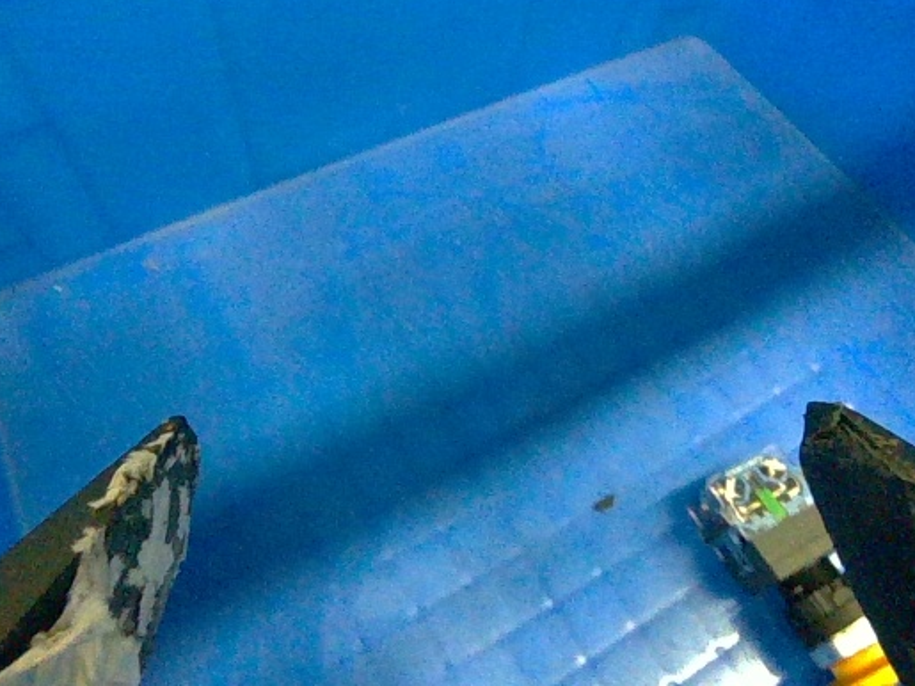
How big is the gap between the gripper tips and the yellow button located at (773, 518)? 18 cm
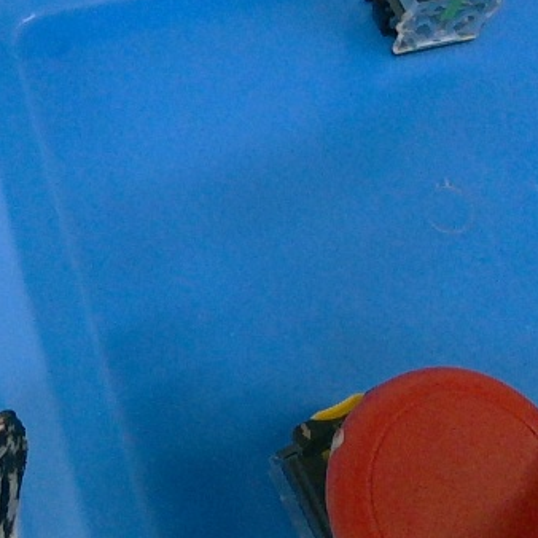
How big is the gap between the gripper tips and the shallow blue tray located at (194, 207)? 10 cm
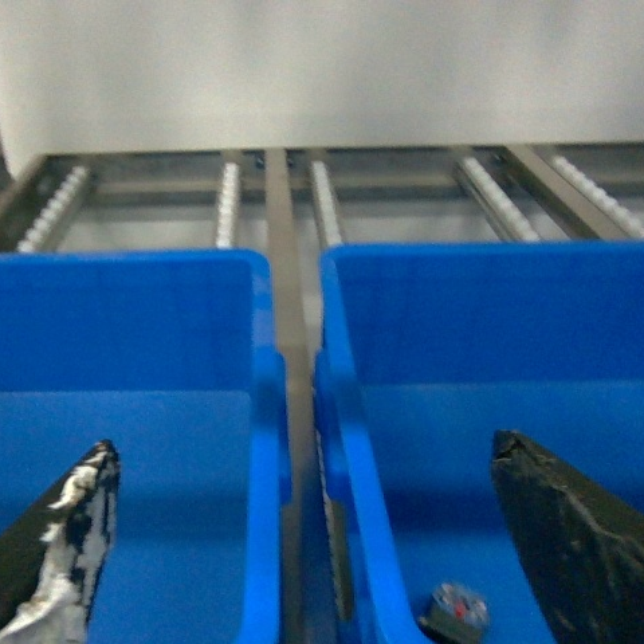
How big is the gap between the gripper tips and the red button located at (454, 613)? 32 cm
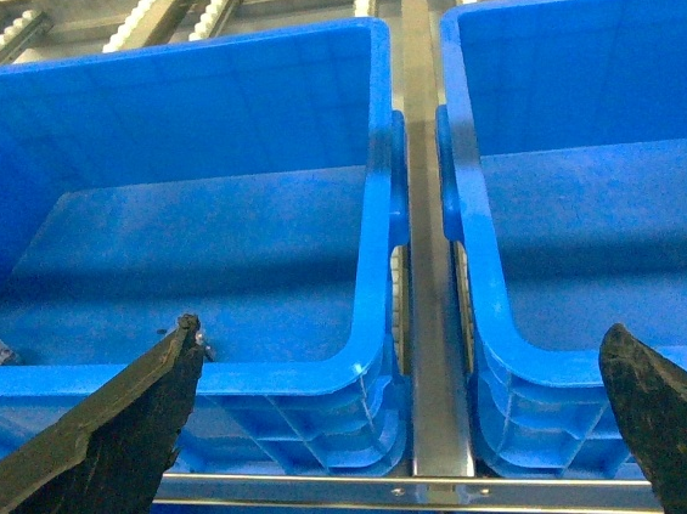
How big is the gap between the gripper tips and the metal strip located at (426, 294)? 30 cm
